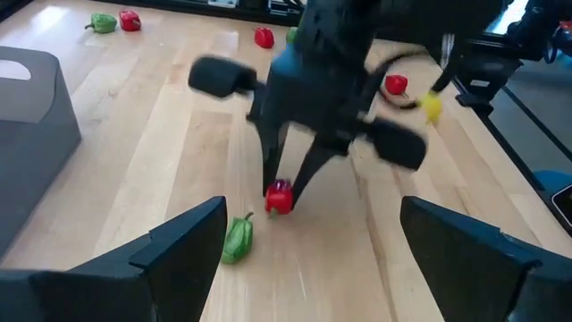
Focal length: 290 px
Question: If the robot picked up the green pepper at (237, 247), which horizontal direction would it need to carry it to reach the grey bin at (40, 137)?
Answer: left

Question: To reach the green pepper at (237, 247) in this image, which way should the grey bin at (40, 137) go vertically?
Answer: down

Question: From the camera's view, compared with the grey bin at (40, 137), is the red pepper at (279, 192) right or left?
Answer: right

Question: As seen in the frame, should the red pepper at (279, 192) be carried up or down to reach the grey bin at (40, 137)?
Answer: up

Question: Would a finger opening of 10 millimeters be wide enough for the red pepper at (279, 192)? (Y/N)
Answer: N.

